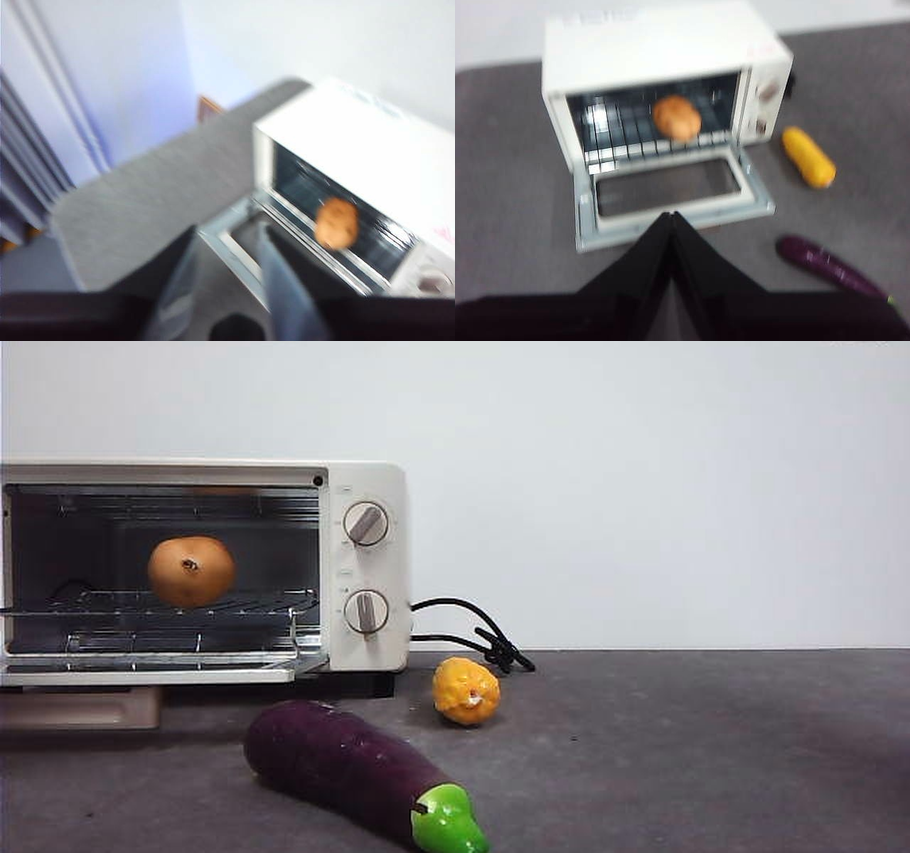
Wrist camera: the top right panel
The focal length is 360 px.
| forward reach from the gripper tips to the potato at (676, 117) | 41.6 centimetres |
| lateral correction for the potato at (676, 117) | 1.0 centimetres to the right |
